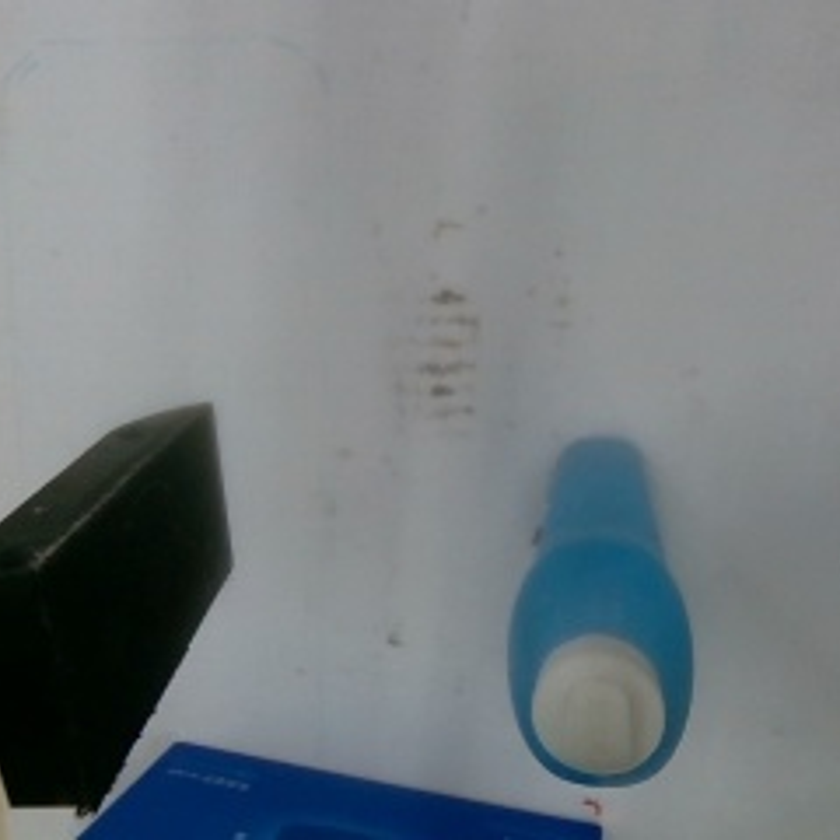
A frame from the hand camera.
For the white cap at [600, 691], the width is 31 mm.
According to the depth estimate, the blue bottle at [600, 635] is 190 mm from the camera.
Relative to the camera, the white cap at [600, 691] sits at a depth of 180 mm.
